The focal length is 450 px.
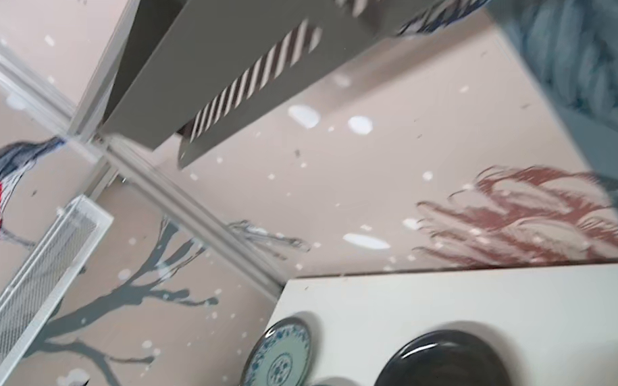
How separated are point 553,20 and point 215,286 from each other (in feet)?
2.032

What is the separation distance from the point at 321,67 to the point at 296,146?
1.125ft

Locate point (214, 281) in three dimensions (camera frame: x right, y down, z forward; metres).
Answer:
(-0.171, 0.148, 0.785)

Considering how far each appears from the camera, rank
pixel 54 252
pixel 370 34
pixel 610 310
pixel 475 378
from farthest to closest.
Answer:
pixel 54 252 → pixel 475 378 → pixel 610 310 → pixel 370 34

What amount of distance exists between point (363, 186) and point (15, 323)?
48.7 centimetres

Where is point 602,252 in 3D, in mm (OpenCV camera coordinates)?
(261, 53, 440)

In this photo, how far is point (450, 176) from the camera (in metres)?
0.460

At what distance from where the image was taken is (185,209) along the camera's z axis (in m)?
0.752

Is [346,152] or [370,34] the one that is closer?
[370,34]

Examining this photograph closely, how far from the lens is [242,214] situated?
2.354 ft

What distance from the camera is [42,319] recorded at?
0.548 meters

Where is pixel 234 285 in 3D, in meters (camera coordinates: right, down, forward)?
(-0.138, 0.159, 0.807)

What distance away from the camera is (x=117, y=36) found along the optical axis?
40.4 cm

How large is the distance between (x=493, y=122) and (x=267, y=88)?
24.3 cm

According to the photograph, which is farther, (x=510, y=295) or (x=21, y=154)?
(x=21, y=154)

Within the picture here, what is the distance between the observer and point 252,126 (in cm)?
53.7

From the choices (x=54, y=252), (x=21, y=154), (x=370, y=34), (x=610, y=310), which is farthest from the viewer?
(x=21, y=154)

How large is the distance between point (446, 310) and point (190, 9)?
1.411 ft

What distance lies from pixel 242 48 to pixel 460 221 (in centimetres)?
37.2

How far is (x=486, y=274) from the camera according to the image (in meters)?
0.504

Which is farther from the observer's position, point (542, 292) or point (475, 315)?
point (475, 315)

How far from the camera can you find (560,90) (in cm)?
35.2

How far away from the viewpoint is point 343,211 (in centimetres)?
58.8
